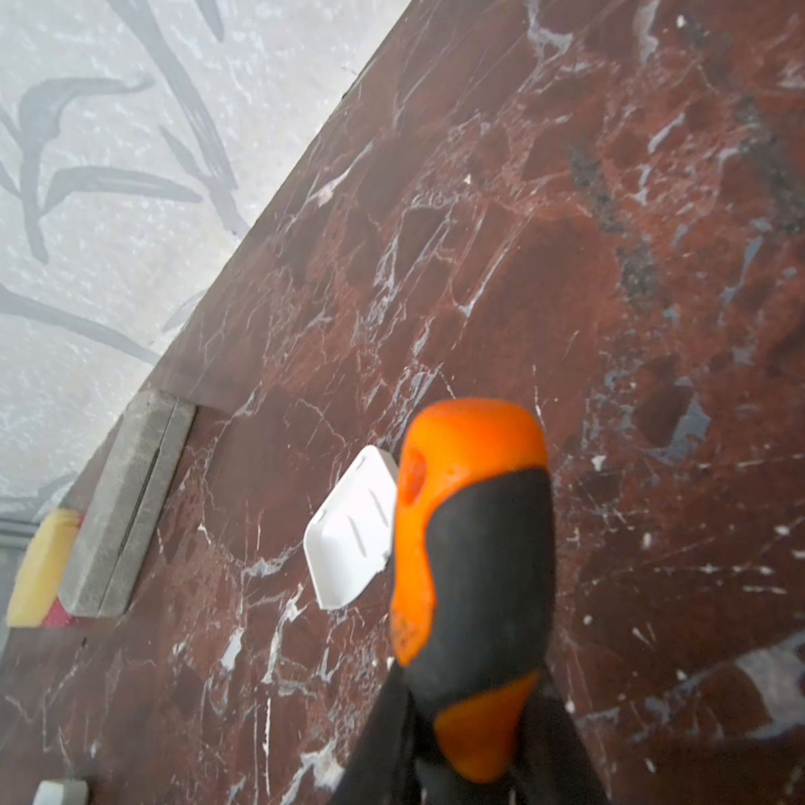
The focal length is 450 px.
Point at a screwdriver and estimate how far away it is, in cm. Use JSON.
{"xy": [472, 605], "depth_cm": 5.8}
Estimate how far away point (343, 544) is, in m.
0.187
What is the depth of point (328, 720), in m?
0.172
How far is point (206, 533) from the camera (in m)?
0.294
